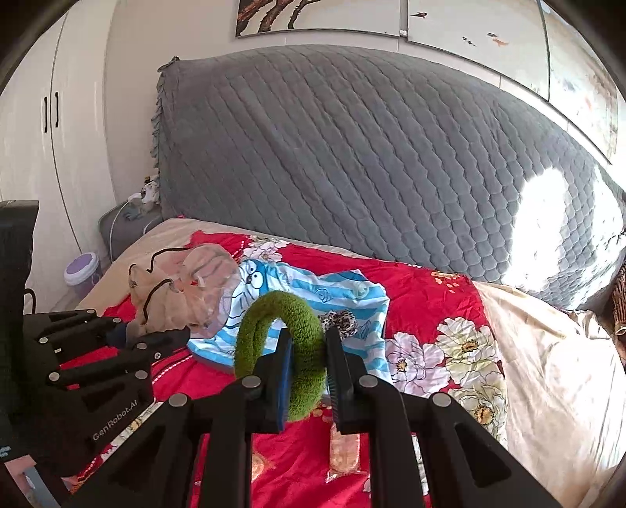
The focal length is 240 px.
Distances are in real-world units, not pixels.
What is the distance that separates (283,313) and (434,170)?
0.592 m

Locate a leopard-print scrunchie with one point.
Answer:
(339, 322)

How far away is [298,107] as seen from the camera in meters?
0.522

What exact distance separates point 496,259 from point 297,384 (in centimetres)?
74.1

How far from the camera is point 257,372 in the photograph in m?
0.086

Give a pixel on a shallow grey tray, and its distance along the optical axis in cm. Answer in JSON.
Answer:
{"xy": [213, 364], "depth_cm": 33.5}

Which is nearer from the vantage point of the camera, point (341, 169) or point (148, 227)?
point (341, 169)

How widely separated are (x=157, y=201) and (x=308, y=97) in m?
0.820

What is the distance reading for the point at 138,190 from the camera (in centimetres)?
108.3

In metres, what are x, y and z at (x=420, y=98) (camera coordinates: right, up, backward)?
(0.275, 0.435, -0.436)

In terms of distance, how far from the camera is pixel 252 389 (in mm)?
72

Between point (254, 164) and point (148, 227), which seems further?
point (148, 227)

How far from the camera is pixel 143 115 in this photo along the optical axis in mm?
921

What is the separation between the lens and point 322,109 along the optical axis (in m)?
0.514

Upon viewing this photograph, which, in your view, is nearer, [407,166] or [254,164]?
[407,166]

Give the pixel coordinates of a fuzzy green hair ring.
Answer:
(308, 355)

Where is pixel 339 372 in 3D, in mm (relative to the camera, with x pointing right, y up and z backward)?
(10, -36, -80)

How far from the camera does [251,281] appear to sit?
1.584 feet

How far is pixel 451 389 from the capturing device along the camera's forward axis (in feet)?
1.046

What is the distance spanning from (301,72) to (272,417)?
27.58 inches
